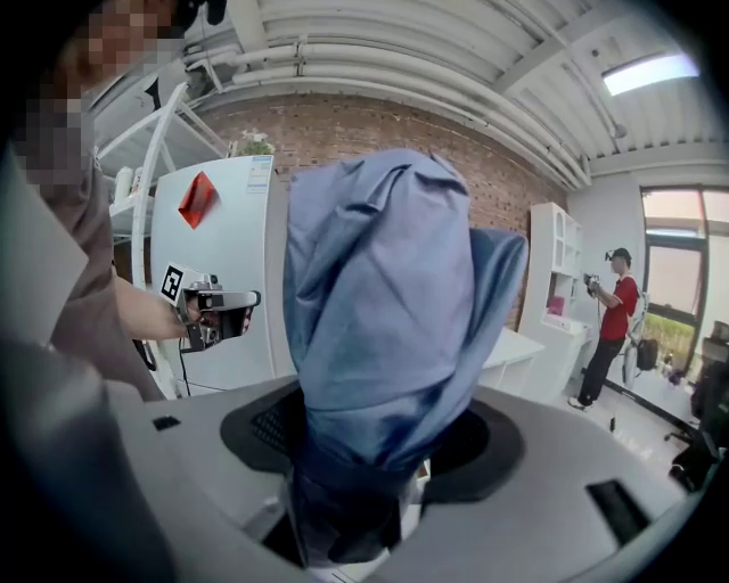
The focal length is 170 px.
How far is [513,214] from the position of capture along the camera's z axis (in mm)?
1280

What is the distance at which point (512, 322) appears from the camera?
148.1cm

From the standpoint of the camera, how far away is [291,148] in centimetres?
92.2

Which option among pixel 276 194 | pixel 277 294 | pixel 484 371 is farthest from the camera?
pixel 484 371

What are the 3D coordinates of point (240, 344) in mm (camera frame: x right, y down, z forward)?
(-438, 185, 507)

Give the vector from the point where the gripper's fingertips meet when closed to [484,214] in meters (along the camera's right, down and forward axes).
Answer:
(1.016, -0.711, 1.126)

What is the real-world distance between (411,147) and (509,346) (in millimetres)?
1553

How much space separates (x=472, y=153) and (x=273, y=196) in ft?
5.404

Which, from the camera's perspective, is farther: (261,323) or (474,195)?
(474,195)

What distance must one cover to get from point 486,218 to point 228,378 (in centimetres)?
198.5

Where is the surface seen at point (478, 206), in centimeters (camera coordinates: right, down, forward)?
(94.4, -71.4, 121.2)

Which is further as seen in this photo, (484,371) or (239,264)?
(484,371)

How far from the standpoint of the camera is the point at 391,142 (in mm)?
1021

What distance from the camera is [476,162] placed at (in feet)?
3.745

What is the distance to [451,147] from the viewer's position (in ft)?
3.576

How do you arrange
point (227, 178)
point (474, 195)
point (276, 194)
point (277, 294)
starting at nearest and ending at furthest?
point (227, 178), point (276, 194), point (277, 294), point (474, 195)

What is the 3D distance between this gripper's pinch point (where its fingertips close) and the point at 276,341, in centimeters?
63.3

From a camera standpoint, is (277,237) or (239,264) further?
(277,237)

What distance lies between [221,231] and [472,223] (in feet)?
5.197

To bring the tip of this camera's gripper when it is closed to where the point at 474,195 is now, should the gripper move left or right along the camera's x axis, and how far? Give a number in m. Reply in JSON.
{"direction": "right", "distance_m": 0.905}

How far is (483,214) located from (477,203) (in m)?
0.109

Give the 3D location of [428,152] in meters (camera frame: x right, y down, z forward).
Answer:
(0.480, -1.080, 1.073)

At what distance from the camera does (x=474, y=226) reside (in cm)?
123.3

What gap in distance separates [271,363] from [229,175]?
65.7 cm

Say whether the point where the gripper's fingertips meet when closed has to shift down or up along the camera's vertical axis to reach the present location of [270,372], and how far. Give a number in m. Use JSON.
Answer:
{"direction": "down", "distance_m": 0.251}

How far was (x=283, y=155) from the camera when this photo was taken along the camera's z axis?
0.923 m

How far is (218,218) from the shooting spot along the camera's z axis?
41.7 cm
